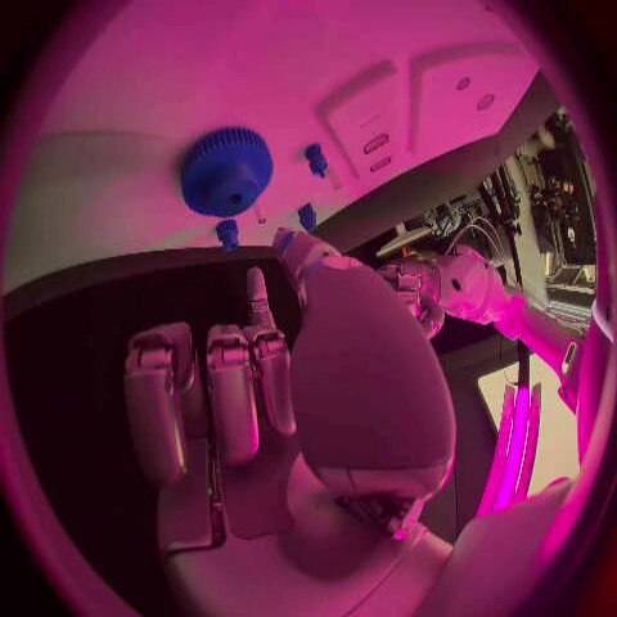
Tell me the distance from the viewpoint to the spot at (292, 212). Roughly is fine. 0.20 metres.
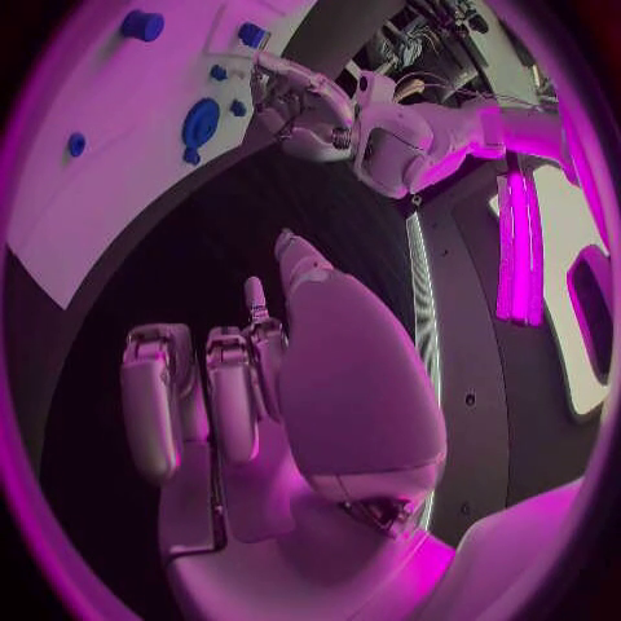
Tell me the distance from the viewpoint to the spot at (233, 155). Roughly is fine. 0.33 metres.
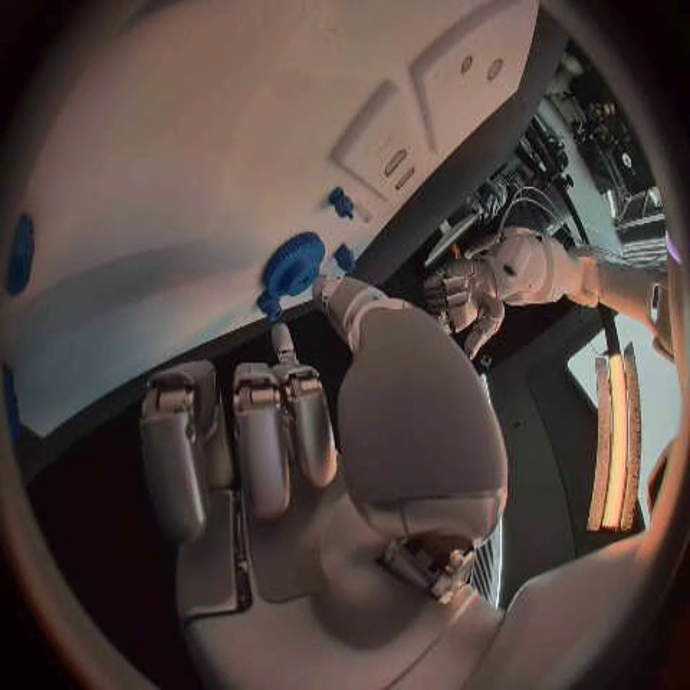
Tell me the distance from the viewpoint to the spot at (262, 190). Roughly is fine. 0.09 metres.
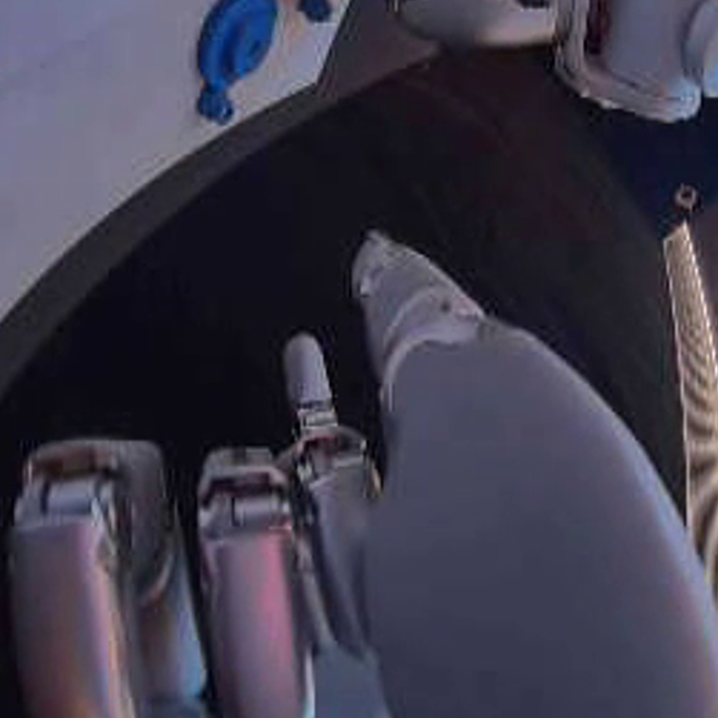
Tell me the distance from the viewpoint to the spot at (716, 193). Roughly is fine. 1.94 metres.
